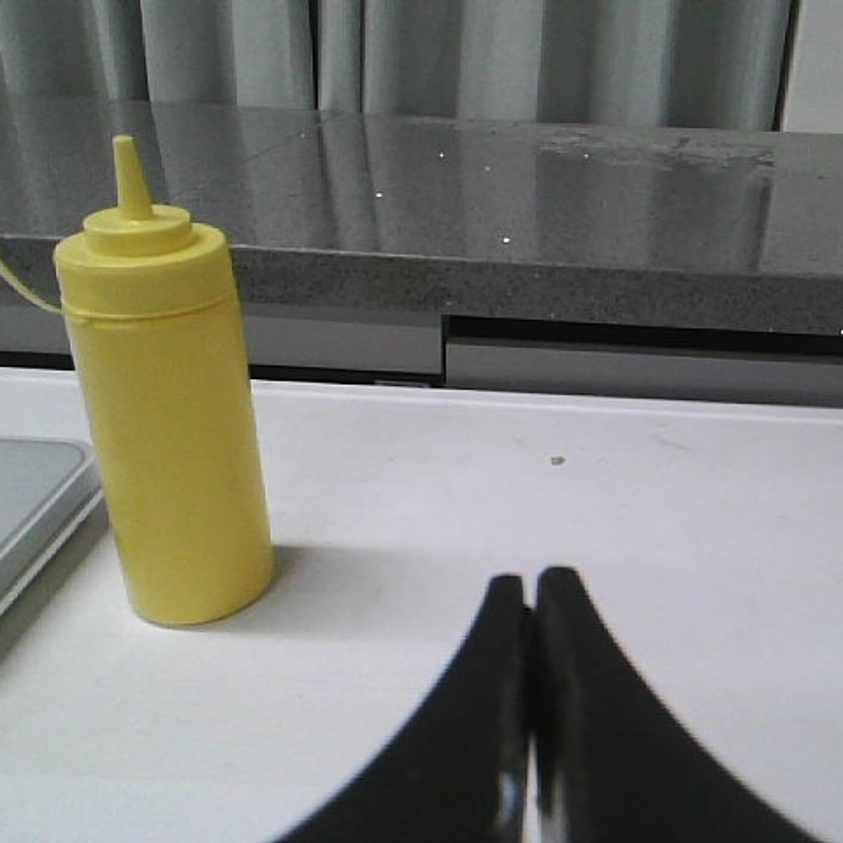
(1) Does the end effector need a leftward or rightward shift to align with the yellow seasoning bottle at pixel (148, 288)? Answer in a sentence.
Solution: Relative to the gripper, the yellow seasoning bottle is on the left.
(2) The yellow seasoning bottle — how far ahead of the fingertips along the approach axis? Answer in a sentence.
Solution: In the gripper's forward direction, the gap from the tips to the yellow seasoning bottle measures 201 mm.
